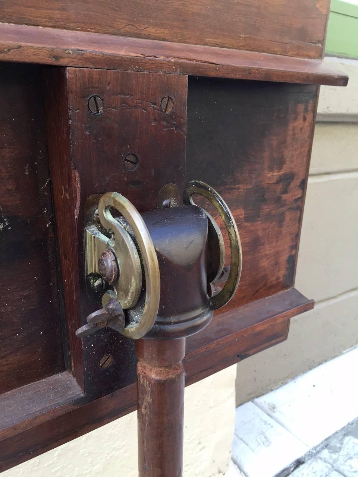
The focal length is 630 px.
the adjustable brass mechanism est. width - 10.5 cm
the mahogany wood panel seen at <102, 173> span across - 8.8 cm
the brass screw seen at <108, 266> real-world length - 2.1 cm
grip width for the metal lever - 1.9 cm
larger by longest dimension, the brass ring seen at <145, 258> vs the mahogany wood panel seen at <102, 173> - the mahogany wood panel
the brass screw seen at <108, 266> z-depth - 39.9 cm
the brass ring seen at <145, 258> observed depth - 36.8 cm
